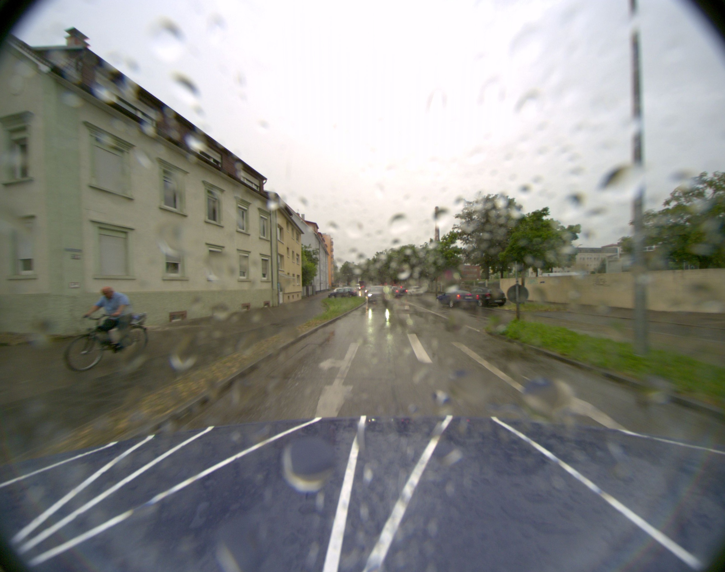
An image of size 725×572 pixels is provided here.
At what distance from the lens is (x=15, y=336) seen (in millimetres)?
9037

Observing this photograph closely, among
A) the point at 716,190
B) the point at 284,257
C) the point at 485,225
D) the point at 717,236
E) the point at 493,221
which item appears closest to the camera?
the point at 717,236

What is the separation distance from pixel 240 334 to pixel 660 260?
20289mm

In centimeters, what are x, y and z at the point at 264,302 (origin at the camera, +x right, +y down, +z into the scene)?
(-782, 105, 2010)

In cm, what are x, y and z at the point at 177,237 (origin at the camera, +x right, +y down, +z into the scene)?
(-942, -259, 1288)

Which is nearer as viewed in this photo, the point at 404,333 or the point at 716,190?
the point at 404,333

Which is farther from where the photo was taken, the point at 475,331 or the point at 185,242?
the point at 185,242

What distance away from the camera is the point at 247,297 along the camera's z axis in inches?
711

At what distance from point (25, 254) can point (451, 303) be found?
781 inches

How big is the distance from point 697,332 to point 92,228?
21148mm

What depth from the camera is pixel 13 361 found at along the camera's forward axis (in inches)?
254

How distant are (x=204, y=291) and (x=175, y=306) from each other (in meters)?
1.97

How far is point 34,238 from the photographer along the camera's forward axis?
8819mm

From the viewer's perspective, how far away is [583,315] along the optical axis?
12.4m

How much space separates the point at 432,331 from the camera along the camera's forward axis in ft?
28.8

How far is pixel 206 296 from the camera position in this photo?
1453 centimetres

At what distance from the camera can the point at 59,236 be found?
338 inches

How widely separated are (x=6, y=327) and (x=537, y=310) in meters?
23.1

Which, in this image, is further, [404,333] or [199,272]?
[199,272]

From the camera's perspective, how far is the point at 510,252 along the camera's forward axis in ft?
51.3

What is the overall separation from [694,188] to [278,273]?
1045 inches

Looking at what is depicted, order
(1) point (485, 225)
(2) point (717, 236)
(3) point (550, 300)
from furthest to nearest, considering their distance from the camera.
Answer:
1. (1) point (485, 225)
2. (3) point (550, 300)
3. (2) point (717, 236)

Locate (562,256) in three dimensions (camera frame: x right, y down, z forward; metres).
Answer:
(31.79, -5.13, 40.81)
